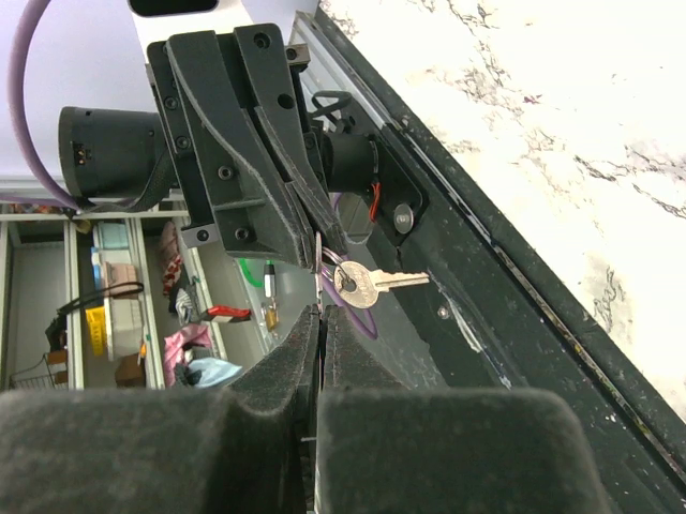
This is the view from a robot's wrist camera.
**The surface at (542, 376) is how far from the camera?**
30.7 cm.

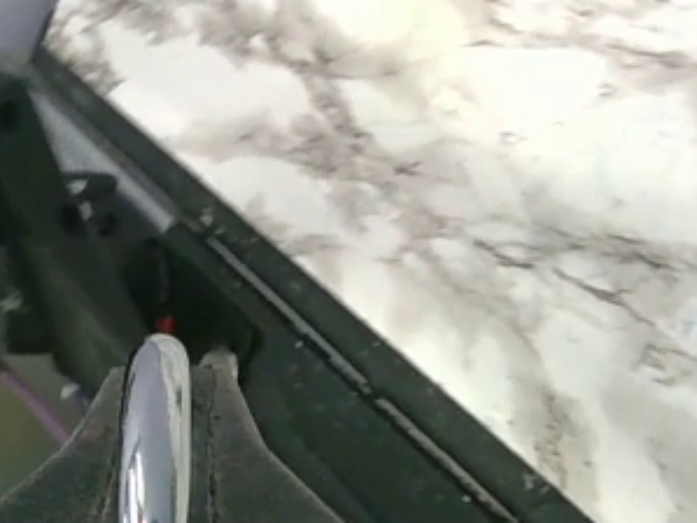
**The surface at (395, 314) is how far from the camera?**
45.7 cm.

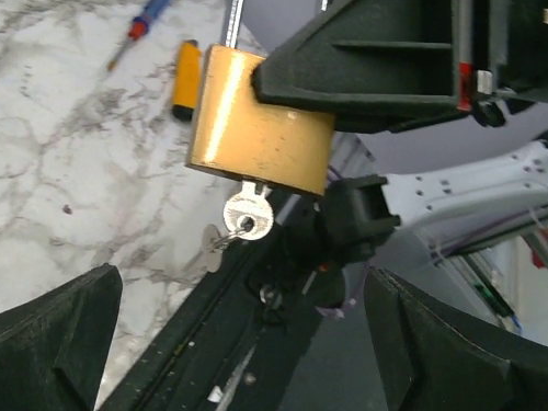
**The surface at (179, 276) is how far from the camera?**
43.6 cm.

